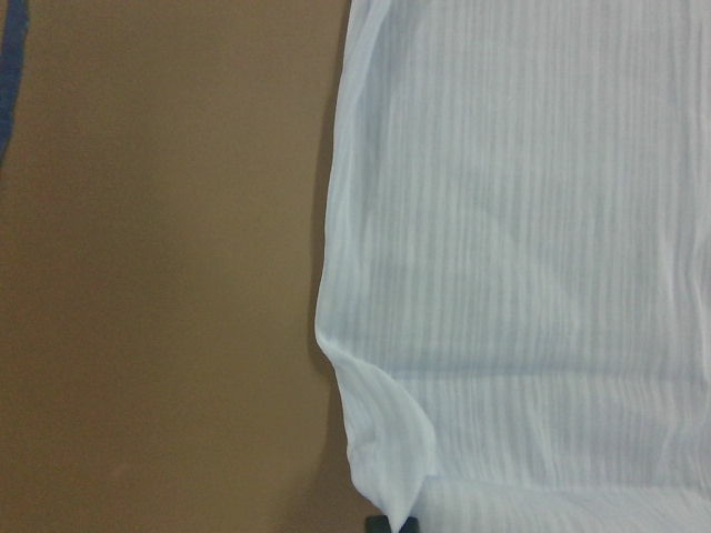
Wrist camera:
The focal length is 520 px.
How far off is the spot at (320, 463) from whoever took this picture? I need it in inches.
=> Its depth is about 8 inches.
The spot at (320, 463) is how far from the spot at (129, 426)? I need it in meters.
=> That's roughly 0.08 meters.
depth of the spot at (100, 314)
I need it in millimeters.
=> It's about 205 millimeters away.
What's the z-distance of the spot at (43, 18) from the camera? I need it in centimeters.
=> Somewhere near 21 centimeters.
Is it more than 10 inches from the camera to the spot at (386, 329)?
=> no
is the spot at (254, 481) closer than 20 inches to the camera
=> yes
